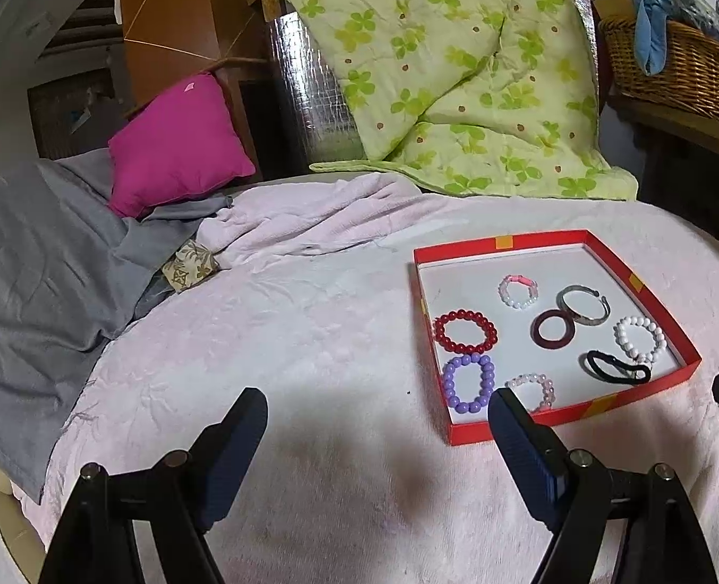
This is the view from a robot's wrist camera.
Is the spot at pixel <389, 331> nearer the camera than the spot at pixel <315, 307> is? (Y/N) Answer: Y
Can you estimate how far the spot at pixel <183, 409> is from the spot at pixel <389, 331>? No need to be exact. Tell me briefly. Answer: About 25 centimetres, straight-line.
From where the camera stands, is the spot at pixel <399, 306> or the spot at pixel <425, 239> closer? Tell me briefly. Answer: The spot at pixel <399, 306>.
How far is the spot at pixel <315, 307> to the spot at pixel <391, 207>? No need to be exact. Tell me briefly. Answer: My estimate is 26 centimetres.
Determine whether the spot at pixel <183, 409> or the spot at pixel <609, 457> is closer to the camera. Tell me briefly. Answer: The spot at pixel <609, 457> is the nearer one.
